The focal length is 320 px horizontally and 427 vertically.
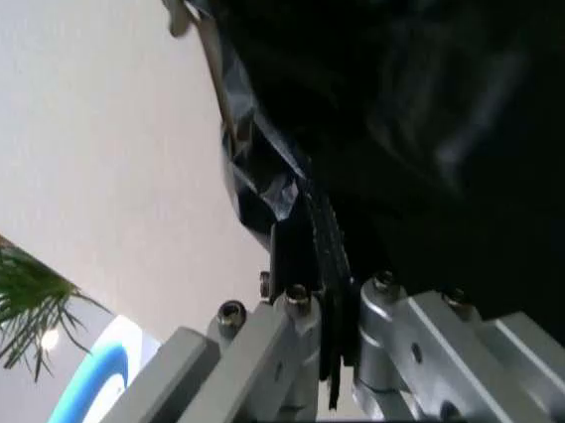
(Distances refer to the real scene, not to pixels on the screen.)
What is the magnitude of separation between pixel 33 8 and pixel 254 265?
29.6 cm

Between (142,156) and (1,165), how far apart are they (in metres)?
0.319

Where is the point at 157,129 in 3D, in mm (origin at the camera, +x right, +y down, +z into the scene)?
(-129, -63, 326)

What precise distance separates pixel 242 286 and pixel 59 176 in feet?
0.943

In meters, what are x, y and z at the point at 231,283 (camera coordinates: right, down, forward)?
(-0.067, 0.071, 0.424)

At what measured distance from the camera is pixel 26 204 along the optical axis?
0.530 meters

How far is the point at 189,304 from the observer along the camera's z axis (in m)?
0.499

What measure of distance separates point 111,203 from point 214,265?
0.157 meters

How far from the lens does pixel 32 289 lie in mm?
1203

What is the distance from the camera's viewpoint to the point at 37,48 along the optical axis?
0.329m

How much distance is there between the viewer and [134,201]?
40.8 centimetres

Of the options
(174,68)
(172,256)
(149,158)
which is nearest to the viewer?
(174,68)

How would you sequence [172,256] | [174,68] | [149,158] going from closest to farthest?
1. [174,68]
2. [149,158]
3. [172,256]

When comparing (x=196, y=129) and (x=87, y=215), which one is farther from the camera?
(x=87, y=215)

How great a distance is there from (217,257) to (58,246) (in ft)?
1.182

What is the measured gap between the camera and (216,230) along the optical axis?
378 millimetres

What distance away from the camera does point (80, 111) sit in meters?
0.357

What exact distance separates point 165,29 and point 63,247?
1.478 ft

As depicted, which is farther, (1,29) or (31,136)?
(31,136)

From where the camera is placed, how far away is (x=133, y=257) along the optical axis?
0.487m

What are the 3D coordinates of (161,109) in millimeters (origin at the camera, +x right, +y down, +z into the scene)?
(-118, -74, 310)

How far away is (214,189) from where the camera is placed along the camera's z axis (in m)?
0.339
